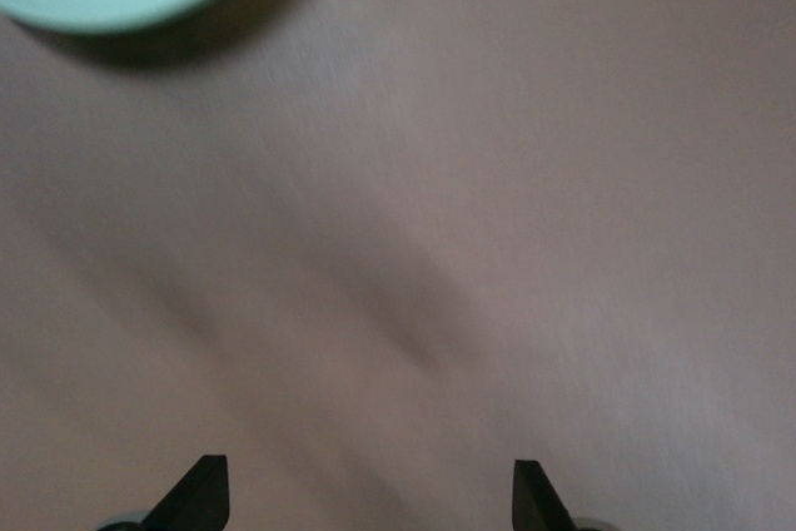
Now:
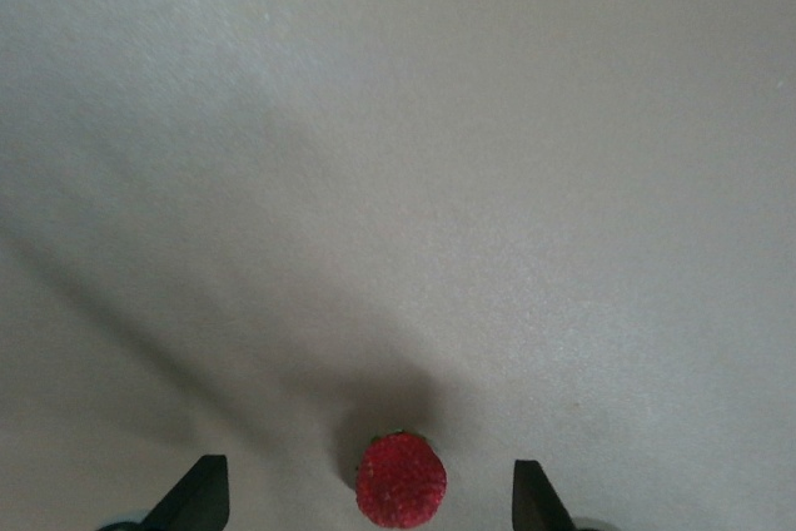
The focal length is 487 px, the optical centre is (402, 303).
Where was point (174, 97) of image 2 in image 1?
out of view
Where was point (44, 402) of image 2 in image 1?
out of view
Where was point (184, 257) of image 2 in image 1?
out of view
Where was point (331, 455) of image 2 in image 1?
out of view
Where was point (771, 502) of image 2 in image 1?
out of view
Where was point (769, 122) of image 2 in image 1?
out of view
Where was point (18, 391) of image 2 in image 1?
out of view
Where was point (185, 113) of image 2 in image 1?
out of view
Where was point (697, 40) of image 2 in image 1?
out of view
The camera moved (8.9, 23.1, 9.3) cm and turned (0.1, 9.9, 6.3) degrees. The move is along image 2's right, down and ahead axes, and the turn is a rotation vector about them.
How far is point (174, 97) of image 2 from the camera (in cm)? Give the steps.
In image 1: out of view, so can't triangulate
Depth by eye ≈ 15.3 cm
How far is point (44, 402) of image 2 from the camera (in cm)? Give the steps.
In image 1: out of view, so can't triangulate
Depth by eye ≈ 16.2 cm
